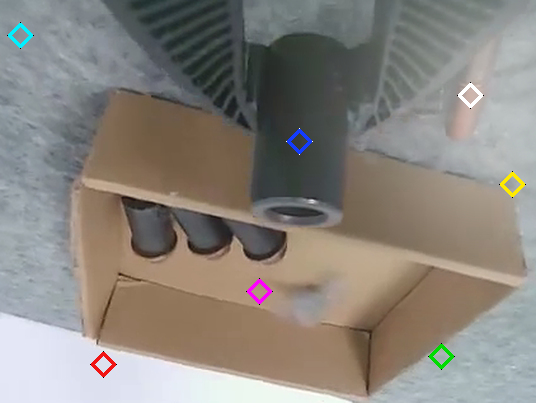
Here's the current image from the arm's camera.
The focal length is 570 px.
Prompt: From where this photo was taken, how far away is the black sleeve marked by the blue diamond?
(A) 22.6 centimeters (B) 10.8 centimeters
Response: B

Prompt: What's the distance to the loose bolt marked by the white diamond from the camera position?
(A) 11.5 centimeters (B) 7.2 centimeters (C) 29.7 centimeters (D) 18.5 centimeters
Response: D

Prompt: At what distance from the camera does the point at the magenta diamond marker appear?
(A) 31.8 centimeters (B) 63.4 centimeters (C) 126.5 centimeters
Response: A

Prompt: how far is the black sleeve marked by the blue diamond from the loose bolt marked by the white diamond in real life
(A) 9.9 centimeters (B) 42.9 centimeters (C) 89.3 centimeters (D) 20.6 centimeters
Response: A

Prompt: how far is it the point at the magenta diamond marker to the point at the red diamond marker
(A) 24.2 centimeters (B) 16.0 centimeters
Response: B

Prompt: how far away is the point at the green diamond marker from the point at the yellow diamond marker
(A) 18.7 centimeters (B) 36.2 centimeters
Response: A

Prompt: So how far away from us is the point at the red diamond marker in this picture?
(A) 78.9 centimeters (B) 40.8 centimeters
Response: B

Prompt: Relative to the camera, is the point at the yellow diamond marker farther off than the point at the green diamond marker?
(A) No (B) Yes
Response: A

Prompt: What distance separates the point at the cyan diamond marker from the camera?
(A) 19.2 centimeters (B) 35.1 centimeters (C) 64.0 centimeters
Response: A

